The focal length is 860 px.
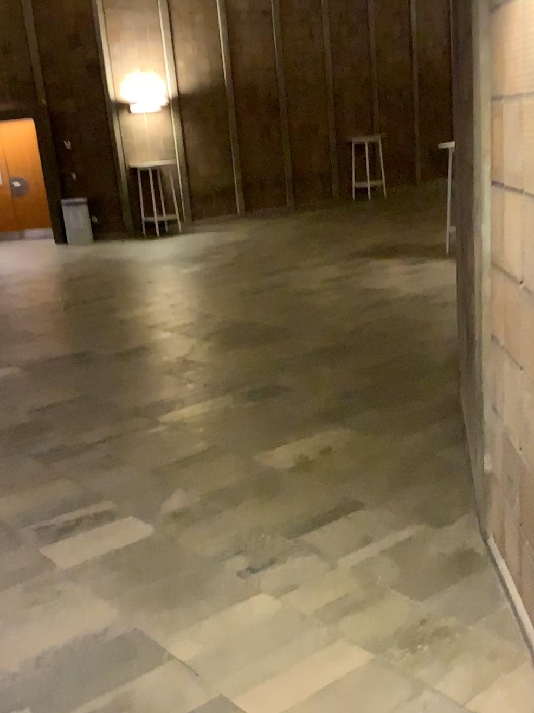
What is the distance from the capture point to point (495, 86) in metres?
2.58

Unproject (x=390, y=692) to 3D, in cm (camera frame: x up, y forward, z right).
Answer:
(-96, 243, 35)

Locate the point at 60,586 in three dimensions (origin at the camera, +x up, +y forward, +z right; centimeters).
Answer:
(-87, 321, -78)

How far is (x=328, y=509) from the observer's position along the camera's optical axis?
12.1 feet

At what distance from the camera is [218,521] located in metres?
3.68

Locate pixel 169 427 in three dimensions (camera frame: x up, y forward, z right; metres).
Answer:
(-0.41, 4.91, -0.55)

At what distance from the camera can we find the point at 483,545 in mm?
3197

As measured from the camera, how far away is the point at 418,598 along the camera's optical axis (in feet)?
9.56

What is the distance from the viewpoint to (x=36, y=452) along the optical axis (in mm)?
4708

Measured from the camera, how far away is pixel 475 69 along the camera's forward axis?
10.5 feet

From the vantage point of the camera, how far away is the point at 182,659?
2689mm

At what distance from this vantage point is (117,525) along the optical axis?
3.71 meters
